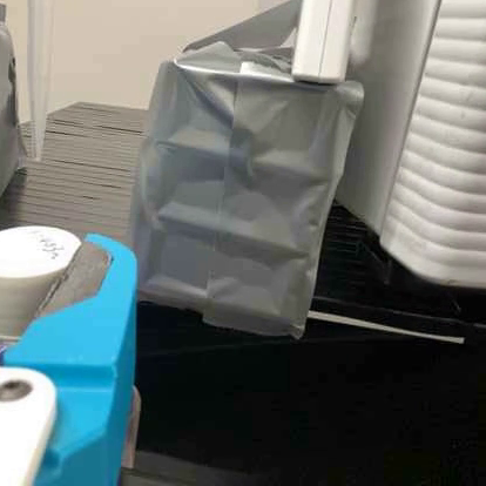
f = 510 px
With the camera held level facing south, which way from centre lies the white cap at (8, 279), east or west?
east

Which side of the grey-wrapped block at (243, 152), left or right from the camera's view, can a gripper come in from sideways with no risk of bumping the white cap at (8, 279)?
right

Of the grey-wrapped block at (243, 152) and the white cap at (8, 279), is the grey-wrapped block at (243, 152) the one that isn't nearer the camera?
yes

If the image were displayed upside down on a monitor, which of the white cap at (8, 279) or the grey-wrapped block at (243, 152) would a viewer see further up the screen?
the white cap

